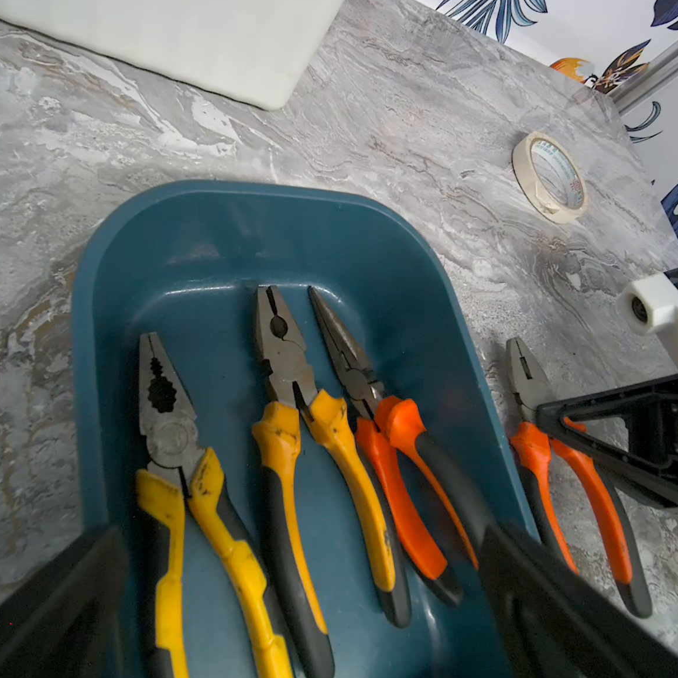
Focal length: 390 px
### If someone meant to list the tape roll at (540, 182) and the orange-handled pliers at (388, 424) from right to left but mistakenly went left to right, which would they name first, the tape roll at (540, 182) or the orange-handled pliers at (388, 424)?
the orange-handled pliers

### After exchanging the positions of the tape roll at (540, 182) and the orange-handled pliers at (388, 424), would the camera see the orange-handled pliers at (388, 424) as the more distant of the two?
yes

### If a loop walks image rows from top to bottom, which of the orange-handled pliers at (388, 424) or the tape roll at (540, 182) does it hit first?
the tape roll

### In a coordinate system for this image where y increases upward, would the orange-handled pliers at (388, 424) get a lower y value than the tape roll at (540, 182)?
yes

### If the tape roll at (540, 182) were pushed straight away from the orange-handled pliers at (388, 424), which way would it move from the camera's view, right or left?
right

